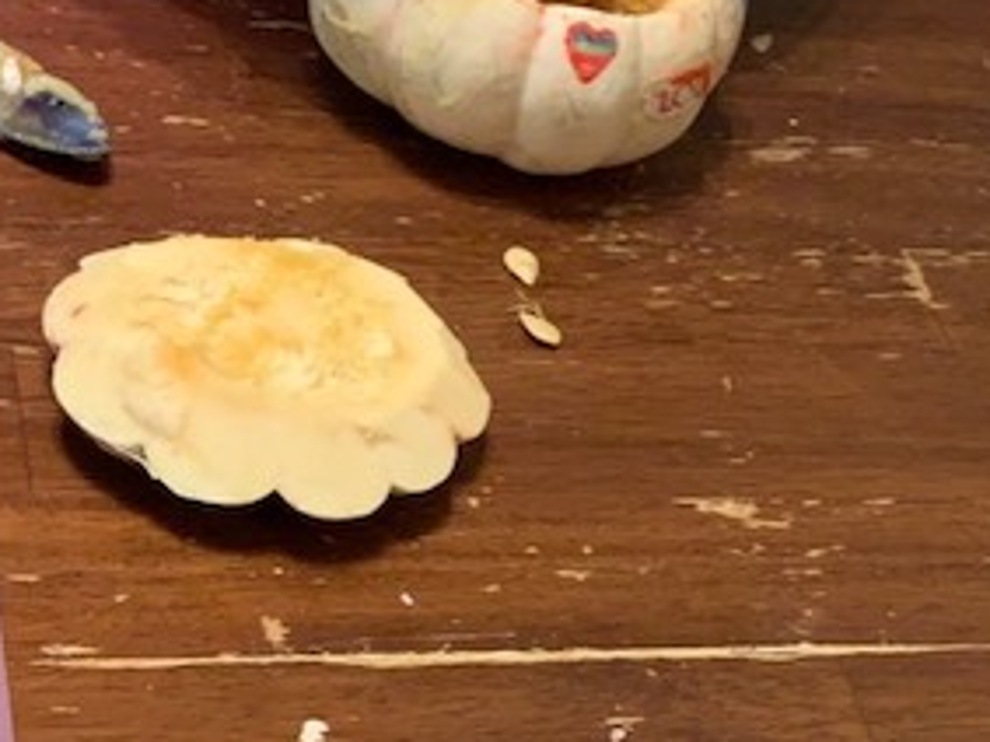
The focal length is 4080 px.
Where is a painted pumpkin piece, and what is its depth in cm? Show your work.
Position in the image: (264, 372)
Opposite edges: (43, 323), (488, 421)
Size in the image = √((488 − 43)² + (421 − 323)²) = 456 px
True size ≈ 13.3 cm
Depth = focal length × true size ÷ size in the image = 4080 × 13.3 ÷ 456 = 119.0 cm
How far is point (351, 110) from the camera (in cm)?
134.0
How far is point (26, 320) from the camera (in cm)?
120.5
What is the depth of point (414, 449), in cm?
118.9
